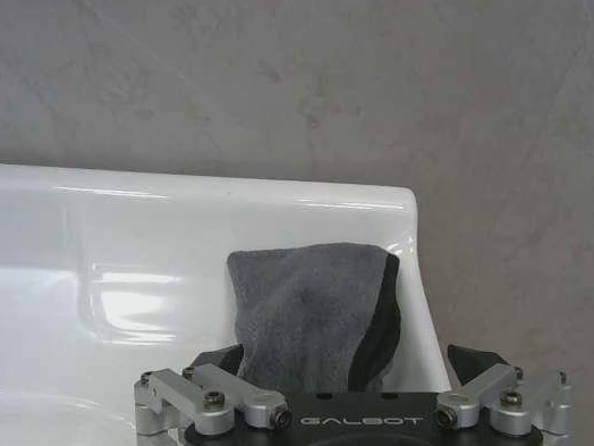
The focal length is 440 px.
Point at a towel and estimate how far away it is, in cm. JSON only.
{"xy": [313, 313], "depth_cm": 21.9}
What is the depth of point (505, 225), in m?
0.356
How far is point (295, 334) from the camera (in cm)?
21.2
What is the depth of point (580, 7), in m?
0.242
